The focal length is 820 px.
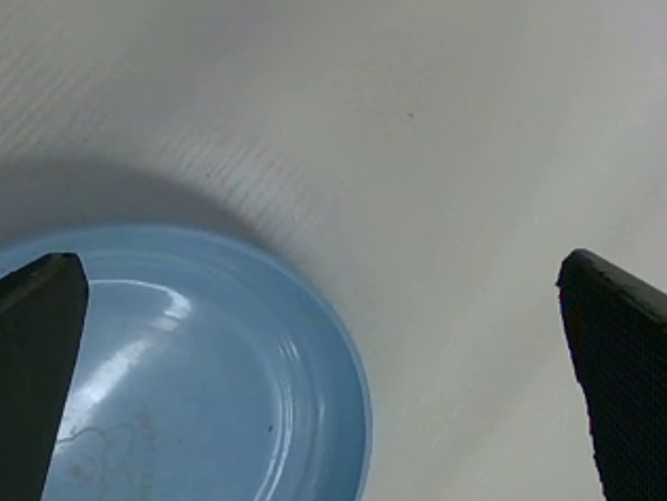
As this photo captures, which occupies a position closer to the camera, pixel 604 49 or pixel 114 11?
pixel 114 11

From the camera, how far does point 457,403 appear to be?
0.37 meters

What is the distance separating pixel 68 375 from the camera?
5.64 inches

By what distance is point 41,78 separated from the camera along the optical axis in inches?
9.55

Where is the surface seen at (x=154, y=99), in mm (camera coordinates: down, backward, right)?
(-49, -261, -58)

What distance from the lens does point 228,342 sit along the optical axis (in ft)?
0.98

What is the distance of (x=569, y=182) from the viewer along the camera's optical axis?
0.35 metres

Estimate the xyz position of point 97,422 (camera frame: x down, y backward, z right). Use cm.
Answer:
(5.9, -28.9, -8.2)

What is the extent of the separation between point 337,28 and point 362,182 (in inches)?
2.31

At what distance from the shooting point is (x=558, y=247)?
36.4cm

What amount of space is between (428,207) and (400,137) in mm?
33

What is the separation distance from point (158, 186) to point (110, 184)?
0.053 ft

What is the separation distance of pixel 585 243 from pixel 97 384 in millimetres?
217

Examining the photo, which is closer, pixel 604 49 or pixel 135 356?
pixel 135 356

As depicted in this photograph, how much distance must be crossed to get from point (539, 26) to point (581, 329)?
20.9 centimetres

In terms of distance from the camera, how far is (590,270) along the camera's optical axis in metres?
0.14

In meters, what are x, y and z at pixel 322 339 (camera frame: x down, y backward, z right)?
(0.032, -0.302, -0.004)

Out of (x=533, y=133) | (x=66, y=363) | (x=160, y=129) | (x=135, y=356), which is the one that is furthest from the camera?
(x=533, y=133)

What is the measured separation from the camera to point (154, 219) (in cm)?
27.6

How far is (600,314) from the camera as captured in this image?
130 millimetres

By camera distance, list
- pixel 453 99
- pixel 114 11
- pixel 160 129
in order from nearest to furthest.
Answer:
pixel 114 11
pixel 160 129
pixel 453 99

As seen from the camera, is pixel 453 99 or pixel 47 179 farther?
pixel 453 99

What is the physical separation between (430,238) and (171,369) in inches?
4.43
